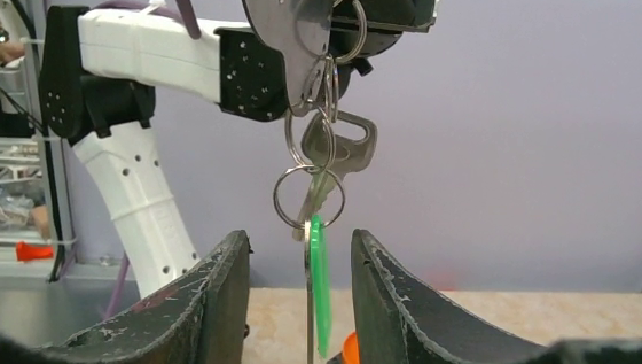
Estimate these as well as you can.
[request] Is pixel (602, 115) nearer the camera than pixel (541, 286) is?
[reply] Yes.
[request] For this photo, is pixel (554, 306) or pixel (48, 32) closer to the camera?
[reply] Pixel (48, 32).
[request] Is pixel (589, 278) nearer to the point the photo was taken from than pixel (507, 61)?
[reply] No.
[request] What distance separates pixel (541, 286) from pixel (602, 115)?
[reply] 316 mm.
[request] Where along the depth axis is pixel (2, 280), counting from the camera?
[reply] 752 mm.
